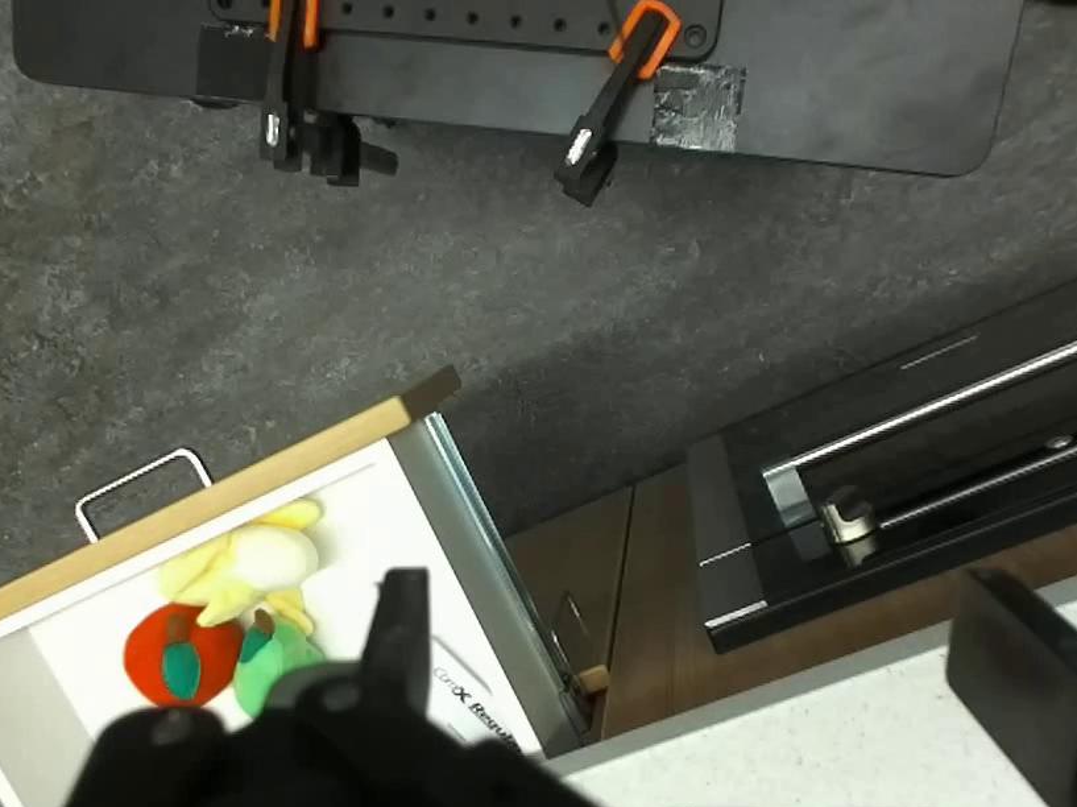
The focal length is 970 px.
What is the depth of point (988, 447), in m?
0.698
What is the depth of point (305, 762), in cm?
11.1
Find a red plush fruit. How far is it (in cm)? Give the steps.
Pixel: (216, 641)
Edges: (126, 638), (233, 674)
Size in pixels = sqrt((233 - 126)^2 + (674 - 638)^2) = 113 px
True size ≈ 8.0 cm
Depth = focal length * true size / size in pixels = 970 * 8.0 / 113 = 68.7 cm
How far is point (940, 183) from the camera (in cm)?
121.9
